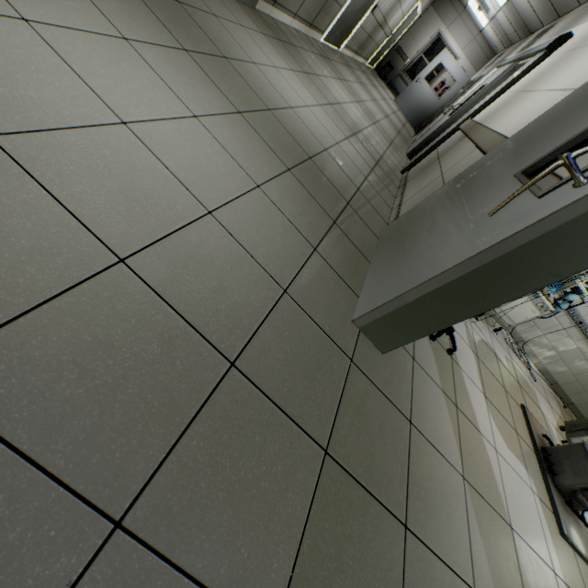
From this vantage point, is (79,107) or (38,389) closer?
(38,389)

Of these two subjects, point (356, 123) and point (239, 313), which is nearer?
point (239, 313)

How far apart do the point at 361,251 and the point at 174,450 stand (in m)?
1.87

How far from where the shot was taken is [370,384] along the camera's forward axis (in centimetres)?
153

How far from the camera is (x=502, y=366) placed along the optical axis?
134 inches

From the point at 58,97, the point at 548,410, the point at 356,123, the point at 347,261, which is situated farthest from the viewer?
the point at 356,123

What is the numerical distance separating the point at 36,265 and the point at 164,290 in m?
0.34

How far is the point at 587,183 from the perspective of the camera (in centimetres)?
108

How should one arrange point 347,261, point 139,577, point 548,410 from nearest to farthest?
1. point 139,577
2. point 347,261
3. point 548,410

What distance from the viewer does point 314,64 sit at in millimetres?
4551

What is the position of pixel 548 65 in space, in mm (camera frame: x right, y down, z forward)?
(2893, -2591, 3336)

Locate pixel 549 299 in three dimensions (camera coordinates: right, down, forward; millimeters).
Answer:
(3010, 59, 3459)

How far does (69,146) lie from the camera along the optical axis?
1024 millimetres

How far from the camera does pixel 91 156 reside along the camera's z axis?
1064mm

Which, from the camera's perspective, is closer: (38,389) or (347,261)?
(38,389)

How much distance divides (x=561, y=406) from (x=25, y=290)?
642cm

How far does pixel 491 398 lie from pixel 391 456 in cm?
183

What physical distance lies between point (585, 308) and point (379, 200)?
10.9 ft

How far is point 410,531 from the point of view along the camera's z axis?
122 centimetres

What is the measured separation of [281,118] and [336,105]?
220 cm

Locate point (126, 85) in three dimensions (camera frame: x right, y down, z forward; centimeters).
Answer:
(-79, -98, 138)

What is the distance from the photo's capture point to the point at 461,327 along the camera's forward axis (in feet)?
10.1

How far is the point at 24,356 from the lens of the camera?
0.68 metres
